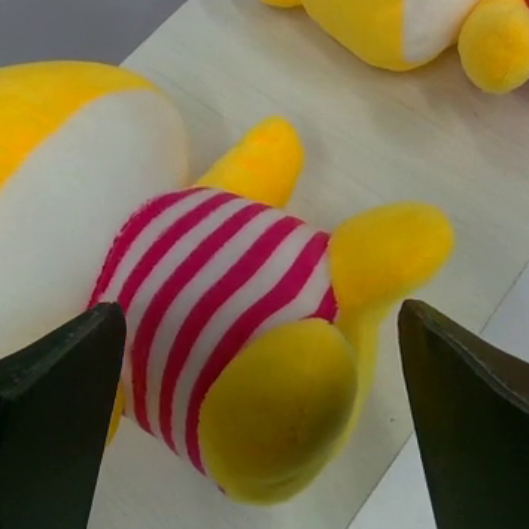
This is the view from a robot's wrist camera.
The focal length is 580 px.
In the left-right direction, the yellow toy near [27, 200] is displaced from the claw by sixty-three millimetres left.
The approach depth from the fingertips to the yellow toy near [27, 200] is about twenty-nine millimetres.
